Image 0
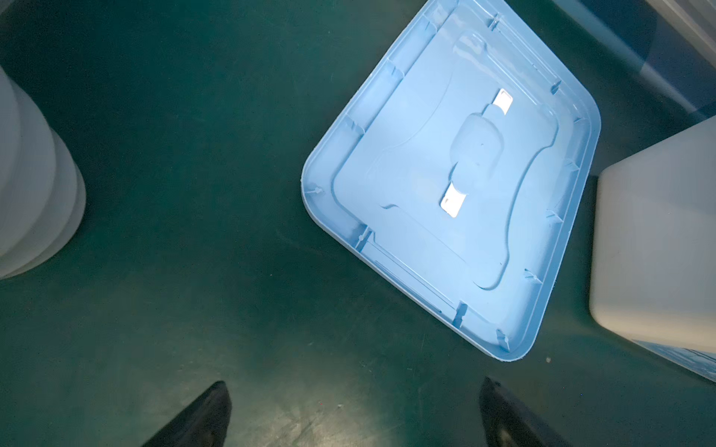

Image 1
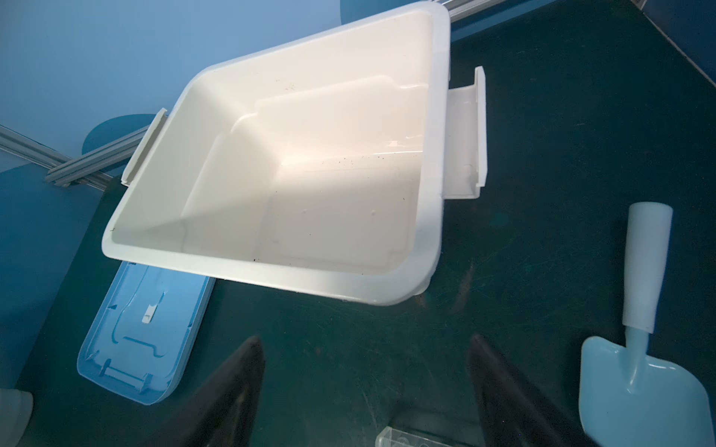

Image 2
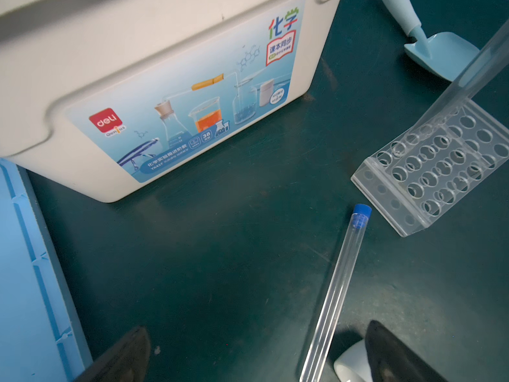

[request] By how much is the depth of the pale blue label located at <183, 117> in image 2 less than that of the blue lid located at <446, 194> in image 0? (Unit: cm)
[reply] 5.7 cm.
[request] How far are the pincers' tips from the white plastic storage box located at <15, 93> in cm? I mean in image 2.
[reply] 14.9 cm.
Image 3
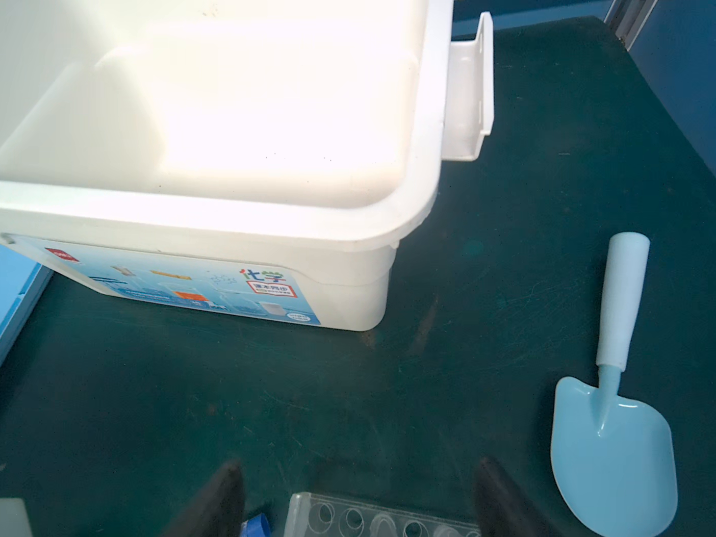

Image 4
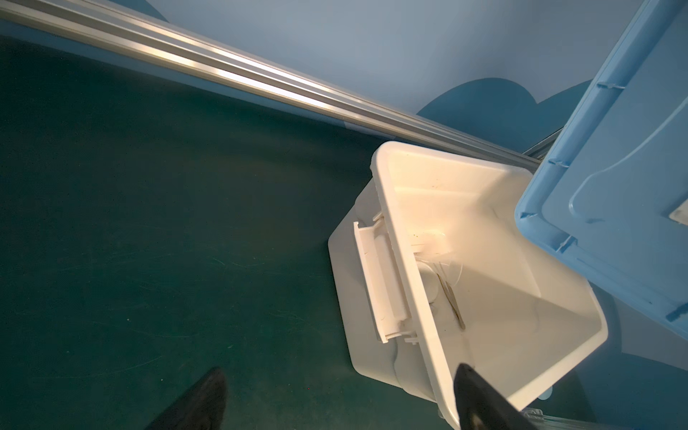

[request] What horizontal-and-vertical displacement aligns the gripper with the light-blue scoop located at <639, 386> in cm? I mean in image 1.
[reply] 21.9 cm to the right and 12.1 cm down.
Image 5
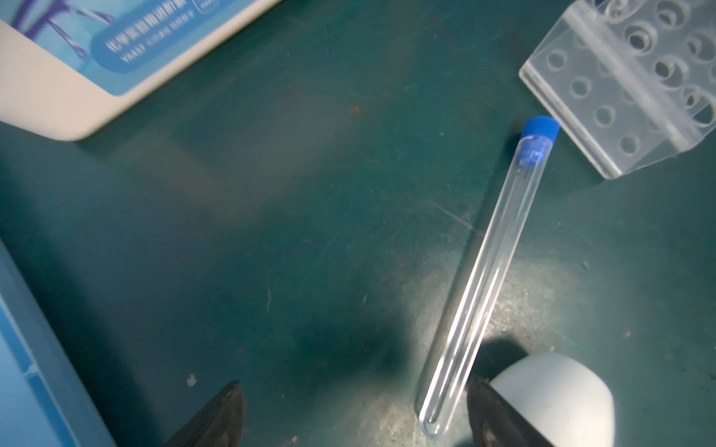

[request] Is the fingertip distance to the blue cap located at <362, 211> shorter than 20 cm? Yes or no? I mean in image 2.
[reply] Yes.
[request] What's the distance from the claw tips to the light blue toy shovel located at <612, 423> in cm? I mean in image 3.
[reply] 23.4 cm.
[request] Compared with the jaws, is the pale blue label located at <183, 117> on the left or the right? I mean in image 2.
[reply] Left.
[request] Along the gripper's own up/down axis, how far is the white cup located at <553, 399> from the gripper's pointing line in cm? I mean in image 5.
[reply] 0.6 cm down.
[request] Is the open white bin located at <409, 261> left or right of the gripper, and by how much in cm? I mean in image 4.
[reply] 5.7 cm to the right.
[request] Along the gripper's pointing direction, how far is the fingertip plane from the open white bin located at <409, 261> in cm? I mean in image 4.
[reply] 9.8 cm.
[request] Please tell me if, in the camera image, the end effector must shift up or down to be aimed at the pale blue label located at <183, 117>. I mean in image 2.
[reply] Up.
